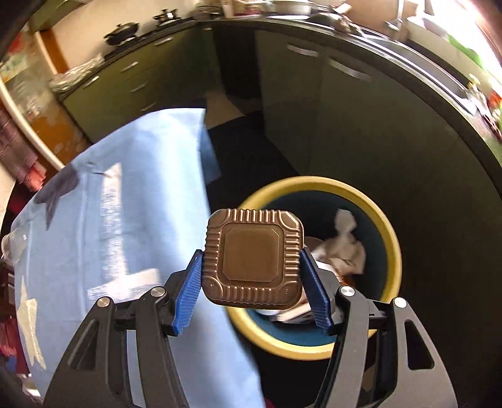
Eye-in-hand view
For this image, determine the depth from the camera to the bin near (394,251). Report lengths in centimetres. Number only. 19.1
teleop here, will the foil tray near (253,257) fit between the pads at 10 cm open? Yep
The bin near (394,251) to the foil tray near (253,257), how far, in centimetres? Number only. 20.3
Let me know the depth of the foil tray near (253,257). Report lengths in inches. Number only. 4.3
